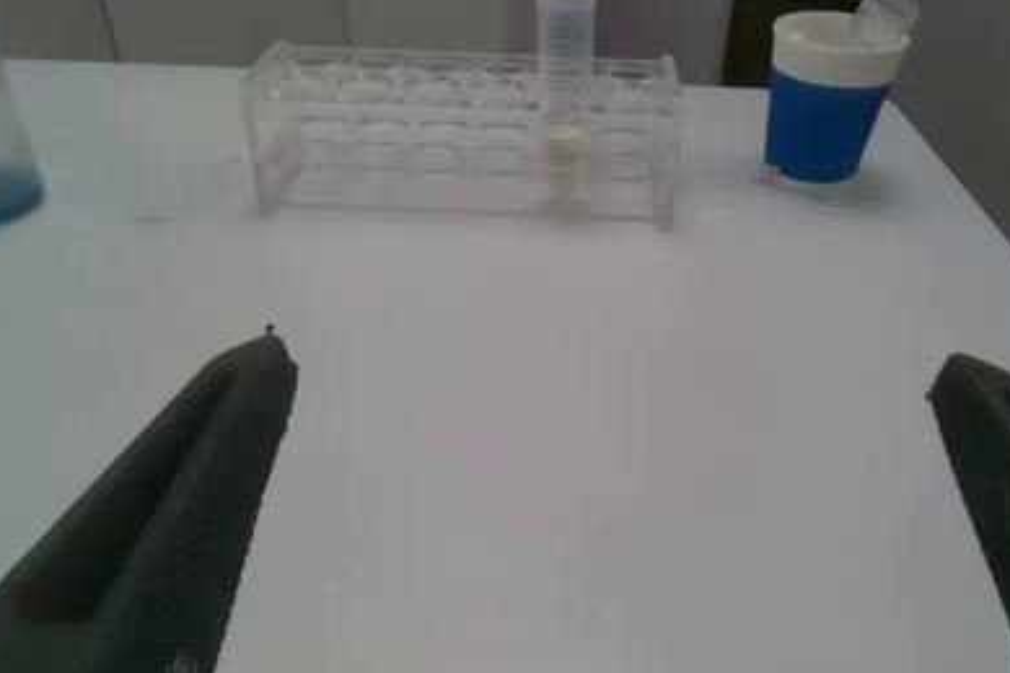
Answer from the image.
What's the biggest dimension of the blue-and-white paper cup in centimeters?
About 9.9 cm.

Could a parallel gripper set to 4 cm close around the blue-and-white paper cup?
No.

